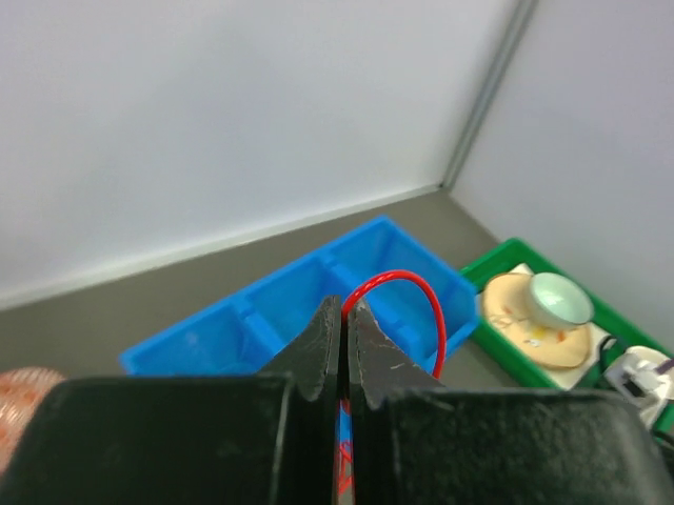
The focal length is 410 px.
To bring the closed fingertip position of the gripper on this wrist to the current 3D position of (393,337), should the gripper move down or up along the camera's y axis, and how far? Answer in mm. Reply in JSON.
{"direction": "down", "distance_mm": 96}

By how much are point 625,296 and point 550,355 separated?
0.715 ft

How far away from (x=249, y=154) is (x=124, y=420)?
691mm

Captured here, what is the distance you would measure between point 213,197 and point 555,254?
2.277 ft

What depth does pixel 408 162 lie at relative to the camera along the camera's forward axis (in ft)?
3.04

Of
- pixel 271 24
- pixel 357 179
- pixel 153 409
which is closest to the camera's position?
pixel 153 409

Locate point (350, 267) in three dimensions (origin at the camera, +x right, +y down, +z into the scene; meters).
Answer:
(0.014, 0.026, 0.730)

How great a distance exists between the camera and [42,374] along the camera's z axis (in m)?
0.49

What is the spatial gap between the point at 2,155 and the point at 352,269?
20.37 inches

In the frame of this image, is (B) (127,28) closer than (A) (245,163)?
Yes

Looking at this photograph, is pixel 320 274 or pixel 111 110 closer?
pixel 111 110

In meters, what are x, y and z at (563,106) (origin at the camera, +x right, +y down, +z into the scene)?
(0.414, -0.274, 0.761)

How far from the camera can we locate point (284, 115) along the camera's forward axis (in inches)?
26.40

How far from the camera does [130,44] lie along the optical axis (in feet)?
1.60

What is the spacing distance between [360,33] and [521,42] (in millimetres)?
361

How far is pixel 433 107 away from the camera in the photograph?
0.85 metres

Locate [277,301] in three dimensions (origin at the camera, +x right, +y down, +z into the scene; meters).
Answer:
(-0.098, 0.073, 0.623)

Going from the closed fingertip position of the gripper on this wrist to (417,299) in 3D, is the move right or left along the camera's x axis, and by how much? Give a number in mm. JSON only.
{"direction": "right", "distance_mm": 131}

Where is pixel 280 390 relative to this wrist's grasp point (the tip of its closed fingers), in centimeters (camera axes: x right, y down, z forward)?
(-0.7, -0.6, -11.1)

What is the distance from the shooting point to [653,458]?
0.100ft

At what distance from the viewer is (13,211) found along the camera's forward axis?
0.55 meters

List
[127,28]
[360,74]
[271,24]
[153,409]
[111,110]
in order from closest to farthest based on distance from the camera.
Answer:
1. [153,409]
2. [127,28]
3. [111,110]
4. [271,24]
5. [360,74]

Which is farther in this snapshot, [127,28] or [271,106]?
[271,106]

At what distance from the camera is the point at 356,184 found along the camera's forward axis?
2.903ft

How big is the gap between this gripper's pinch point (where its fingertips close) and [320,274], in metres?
0.49

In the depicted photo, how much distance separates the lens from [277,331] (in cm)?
64.8

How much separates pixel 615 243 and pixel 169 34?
801 millimetres
